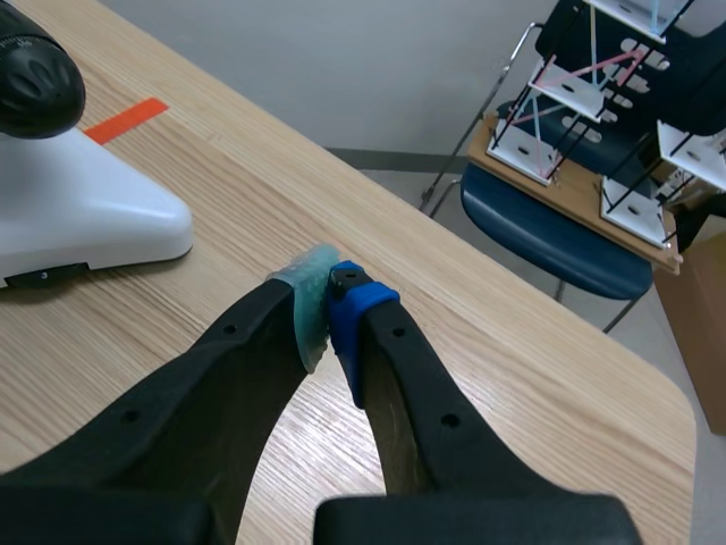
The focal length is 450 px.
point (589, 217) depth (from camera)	37.0 inches.
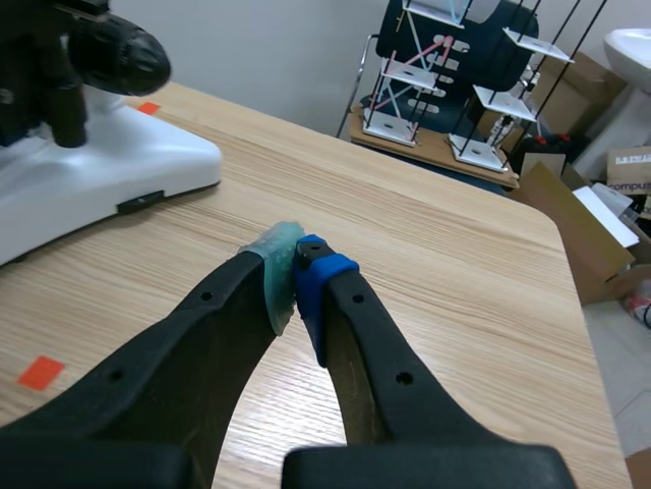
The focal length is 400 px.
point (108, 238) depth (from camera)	13.2 inches.
